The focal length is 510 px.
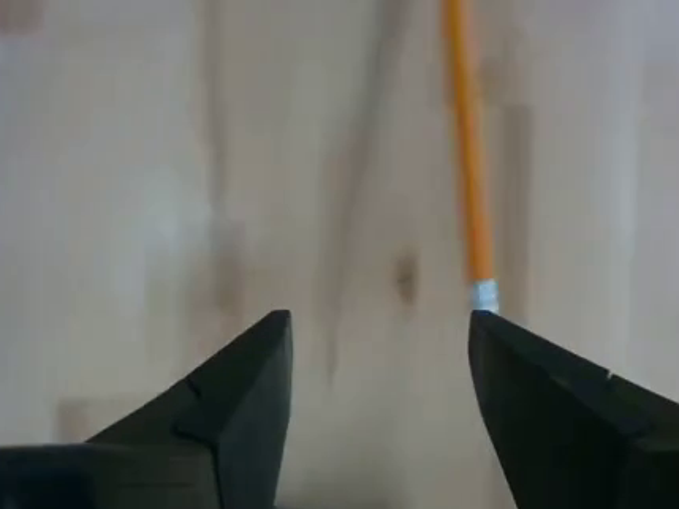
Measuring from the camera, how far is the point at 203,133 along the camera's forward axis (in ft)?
0.600

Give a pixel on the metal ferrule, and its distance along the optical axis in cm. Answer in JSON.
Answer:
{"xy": [485, 296], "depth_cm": 19.9}

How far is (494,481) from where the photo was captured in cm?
20.6

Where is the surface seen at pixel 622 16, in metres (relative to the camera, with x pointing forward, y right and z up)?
(0.197, 0.111, 0.093)

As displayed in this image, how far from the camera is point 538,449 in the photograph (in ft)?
0.258

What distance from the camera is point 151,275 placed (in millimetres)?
185

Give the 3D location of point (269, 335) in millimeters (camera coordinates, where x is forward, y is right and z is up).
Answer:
(91, -12, -14)

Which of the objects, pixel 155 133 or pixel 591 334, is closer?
pixel 155 133

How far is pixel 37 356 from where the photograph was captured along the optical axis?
0.599ft

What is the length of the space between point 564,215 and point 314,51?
0.375 ft

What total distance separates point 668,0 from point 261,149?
17.1 centimetres

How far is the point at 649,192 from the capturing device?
0.204m

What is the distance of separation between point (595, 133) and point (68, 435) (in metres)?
0.228

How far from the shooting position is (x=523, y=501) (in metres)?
0.084

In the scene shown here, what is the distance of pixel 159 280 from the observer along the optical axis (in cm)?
18.5

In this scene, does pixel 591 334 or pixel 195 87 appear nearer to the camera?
pixel 195 87

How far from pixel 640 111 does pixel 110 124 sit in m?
0.201

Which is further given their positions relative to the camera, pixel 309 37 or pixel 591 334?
pixel 591 334
